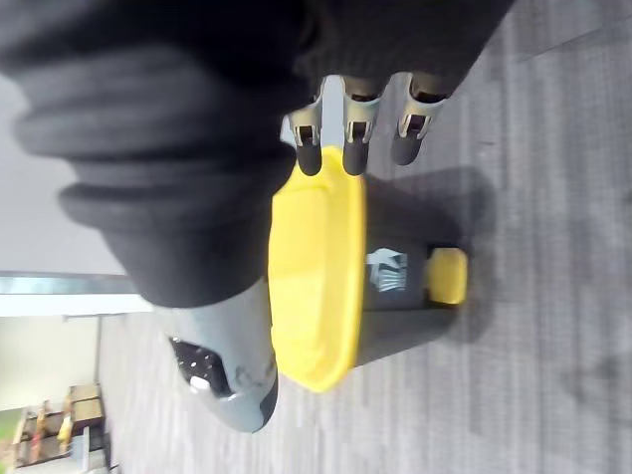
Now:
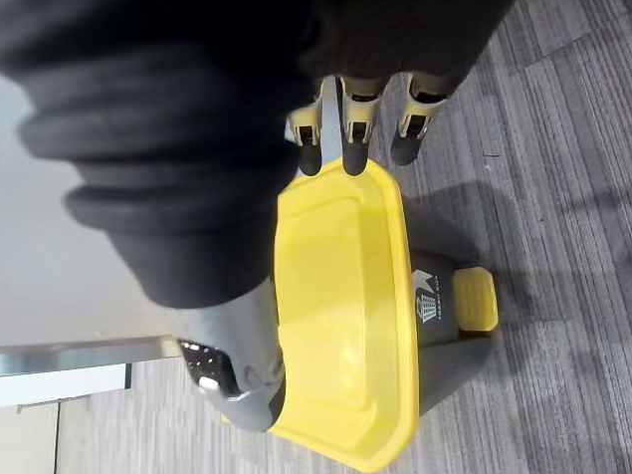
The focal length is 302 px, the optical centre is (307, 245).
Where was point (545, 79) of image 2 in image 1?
[549, 71]
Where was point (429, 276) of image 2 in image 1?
[396, 254]
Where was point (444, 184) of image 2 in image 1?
[442, 166]
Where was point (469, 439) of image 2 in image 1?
[426, 390]
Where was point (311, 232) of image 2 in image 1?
[294, 212]
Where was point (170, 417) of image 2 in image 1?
hidden
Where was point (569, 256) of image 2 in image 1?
[536, 247]
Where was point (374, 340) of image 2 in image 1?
[328, 301]
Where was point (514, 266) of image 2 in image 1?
[488, 250]
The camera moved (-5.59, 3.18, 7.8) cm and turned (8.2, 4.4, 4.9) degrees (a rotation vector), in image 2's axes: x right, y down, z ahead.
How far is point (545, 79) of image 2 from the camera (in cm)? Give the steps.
Match in image 1: (549, 71)
Lens distortion: small
Without the rotation = (549, 71) rotated by (-8.2, -4.4, -4.9) degrees = (487, 115)
Parallax in x = 487 - 545 = -58 px
Pixels from centre = 487 - 307 = 180 px
Depth = (focal length × move right - pixels from centre × move ahead) / parallax = (302 × (-5.59) - 180 × 7.8) / (-58) = (-1688.18 - 1404) / (-58) = -3092.18 / (-58) = 53.3 cm
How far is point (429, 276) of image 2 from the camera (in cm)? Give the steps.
Match in image 1: (396, 254)
Lens distortion: small
Without the rotation = (396, 254) rotated by (-8.2, -4.4, -4.9) degrees = (375, 290)
Parallax in x = 375 - 429 = -54 px
Pixels from centre = 375 - 307 = 68 px
Depth = (focal length × move right - pixels from centre × move ahead) / parallax = (302 × (-5.59) - 68 × 7.8) / (-54) = (-1688.18 - 530.4) / (-54) = -2218.58 / (-54) = 41.1 cm
